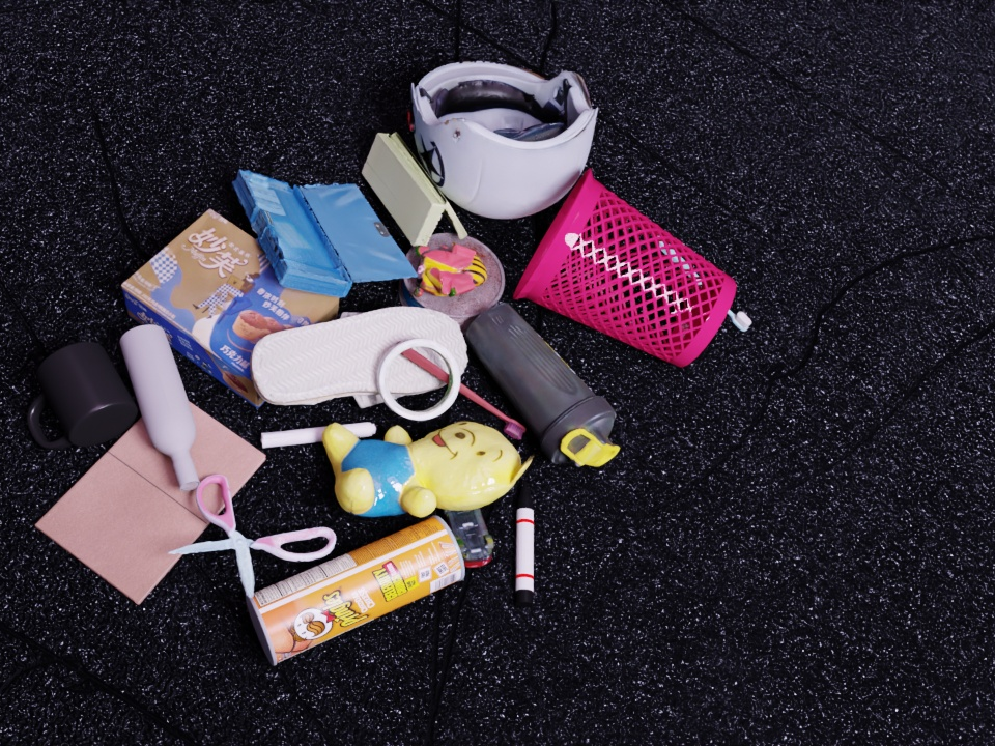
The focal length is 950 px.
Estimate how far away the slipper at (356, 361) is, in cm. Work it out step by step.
Edges: (253, 382), (464, 337)
Real size parallel to the image plane ≈ 25.0 cm
Size in the image = √((464 − 253)² + (382 − 337)²) = 216 px
Depth = focal length × real size ÷ size in the image = 950 × 25.0 ÷ 216 = 110.0 cm
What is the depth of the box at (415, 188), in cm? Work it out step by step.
Edges: (385, 132), (460, 238)
Real size parallel to the image plane ≈ 16.7 cm
Size in the image = √((460 − 385)² + (238 − 132)²) = 130 px
Depth = focal length × real size ÷ size in the image = 950 × 16.7 ÷ 130 = 122.0 cm
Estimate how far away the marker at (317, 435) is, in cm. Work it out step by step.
Edges: (260, 441), (376, 429)
Real size parallel to the image plane ≈ 13.4 cm
Size in the image = √((376 − 260)² + (441 − 429)²) = 117 px
Depth = focal length × real size ÷ size in the image = 950 × 13.4 ÷ 117 = 108.8 cm
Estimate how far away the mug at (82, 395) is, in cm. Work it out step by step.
Edges: (26, 413), (138, 413)
Real size parallel to the image plane ≈ 12.3 cm
Size in the image = 138 − 26 = 112 px
Depth = focal length × real size ÷ size in the image = 950 × 12.3 ÷ 112 = 104.3 cm
